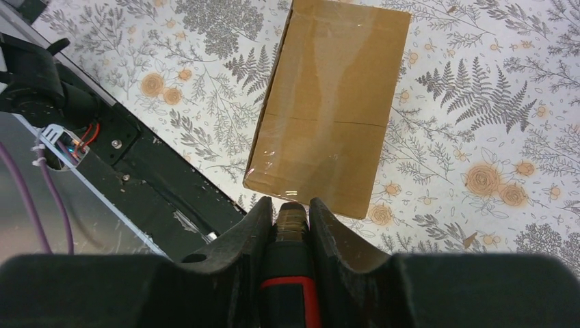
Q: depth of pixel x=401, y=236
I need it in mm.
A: Around 396 millimeters.
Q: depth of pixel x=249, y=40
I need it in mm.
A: Around 457 millimeters.
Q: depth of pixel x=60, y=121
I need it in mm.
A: Around 415 millimeters.
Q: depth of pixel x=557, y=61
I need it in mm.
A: Around 398 millimeters.
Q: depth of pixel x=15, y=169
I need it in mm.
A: Around 476 millimeters.
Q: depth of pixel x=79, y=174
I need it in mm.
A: Around 464 millimeters.
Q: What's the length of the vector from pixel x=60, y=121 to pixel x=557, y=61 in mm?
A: Around 694 millimeters.
